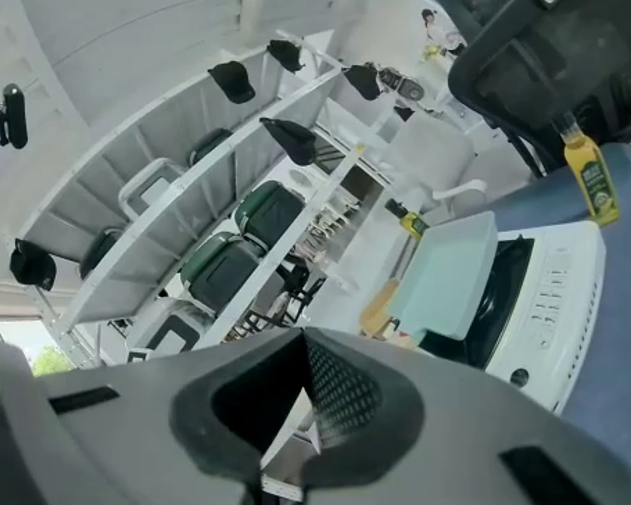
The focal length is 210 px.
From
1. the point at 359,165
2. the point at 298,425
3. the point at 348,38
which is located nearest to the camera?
the point at 298,425

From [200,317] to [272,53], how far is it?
1.41m

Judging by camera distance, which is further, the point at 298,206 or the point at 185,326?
the point at 298,206

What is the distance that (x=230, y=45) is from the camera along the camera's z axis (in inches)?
55.02

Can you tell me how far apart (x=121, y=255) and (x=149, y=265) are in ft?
1.09

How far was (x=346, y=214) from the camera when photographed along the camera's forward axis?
378.8 cm

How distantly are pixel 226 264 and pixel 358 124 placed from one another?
1.52m

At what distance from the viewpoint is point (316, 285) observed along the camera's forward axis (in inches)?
99.15

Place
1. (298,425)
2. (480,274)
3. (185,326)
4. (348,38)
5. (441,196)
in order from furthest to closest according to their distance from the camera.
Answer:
1. (348,38)
2. (441,196)
3. (185,326)
4. (298,425)
5. (480,274)

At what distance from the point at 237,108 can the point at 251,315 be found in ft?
4.84

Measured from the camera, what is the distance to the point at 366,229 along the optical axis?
1345mm

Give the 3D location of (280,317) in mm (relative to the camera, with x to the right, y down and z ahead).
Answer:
(-258, 489, 1550)

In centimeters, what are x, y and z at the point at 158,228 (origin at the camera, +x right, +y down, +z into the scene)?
(-62.0, -8.4, 70.6)

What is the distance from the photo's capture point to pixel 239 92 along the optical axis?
76.6 cm

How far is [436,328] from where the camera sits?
257mm

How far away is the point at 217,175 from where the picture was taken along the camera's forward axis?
0.85 m

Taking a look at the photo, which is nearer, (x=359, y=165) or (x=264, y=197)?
(x=264, y=197)

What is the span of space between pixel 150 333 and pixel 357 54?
532.1 cm

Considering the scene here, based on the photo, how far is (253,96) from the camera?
0.81 meters

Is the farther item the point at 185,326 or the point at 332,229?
the point at 332,229

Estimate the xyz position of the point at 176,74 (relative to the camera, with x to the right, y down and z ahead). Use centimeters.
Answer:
(-121.5, -153.0, 122.9)

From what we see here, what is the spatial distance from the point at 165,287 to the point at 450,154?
5.773 ft

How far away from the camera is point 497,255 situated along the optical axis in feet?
0.89
